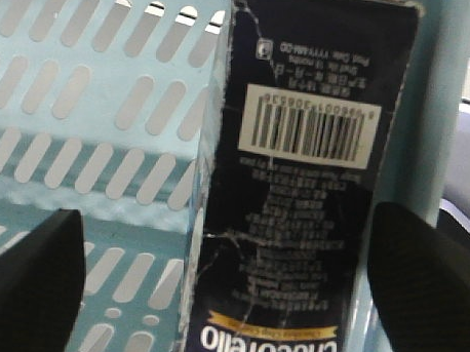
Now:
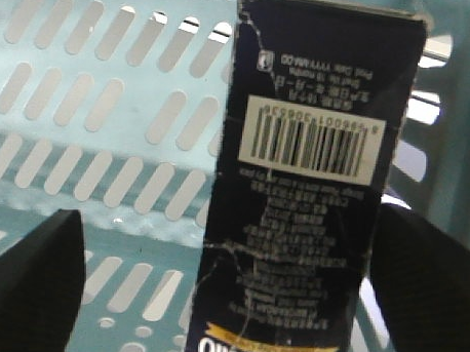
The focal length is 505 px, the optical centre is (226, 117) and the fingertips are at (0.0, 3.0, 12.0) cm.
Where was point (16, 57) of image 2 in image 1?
out of view
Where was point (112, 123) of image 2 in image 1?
[80, 110]
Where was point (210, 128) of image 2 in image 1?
[179, 112]
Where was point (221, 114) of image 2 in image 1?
[191, 98]
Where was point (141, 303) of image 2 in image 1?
[112, 285]
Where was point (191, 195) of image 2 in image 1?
[162, 179]
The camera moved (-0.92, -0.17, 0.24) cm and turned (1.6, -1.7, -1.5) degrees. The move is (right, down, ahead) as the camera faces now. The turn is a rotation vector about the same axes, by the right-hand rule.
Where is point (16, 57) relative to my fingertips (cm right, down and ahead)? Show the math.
Same point in image 1: out of view, so can't triangulate
Estimated depth ≈ 28.6 cm
Right of the camera = (x - centre x) × depth / focal length = (16 - 226) × 28.6 / 505 = -11.9 cm
Down from the camera = (y - centre y) × depth / focal length = (57 - 117) × 28.6 / 505 = -3.4 cm
Offset = (right, down, depth) - fingertips = (-11.9, -3.4, 28.6) - (0.0, 3.0, 12.0) = (-11.9, -6.4, 16.6) cm
If I closed now, would that point be between the fingertips? no
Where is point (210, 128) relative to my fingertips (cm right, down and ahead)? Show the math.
Same point in image 1: (179, 112)
Lens distortion: small
With the camera's turn undone = (179, 112) rotated by (-1.6, 1.7, 1.5) degrees = (194, 125)
Shift in x = 194 - 210 = -16 px
Pixels from centre = 194 - 226 = -32 px
Depth = (focal length × move right - pixels from centre × move ahead) / shift = (505 × (-0.92) - (-32) × 0.24) / (-16) = (-464.6 - (-7.68)) / (-16) = -456.92 / (-16) = 28.6 cm
Right of the camera = (x - centre x) × depth / focal length = (210 - 226) × 28.6 / 505 = -0.9 cm
Down from the camera = (y - centre y) × depth / focal length = (128 - 117) × 28.6 / 505 = 0.6 cm
Offset = (right, down, depth) - fingertips = (-0.9, 0.6, 28.6) - (0.0, 3.0, 12.0) = (-0.9, -2.4, 16.6) cm
If I closed now, would that point be between the fingertips? no
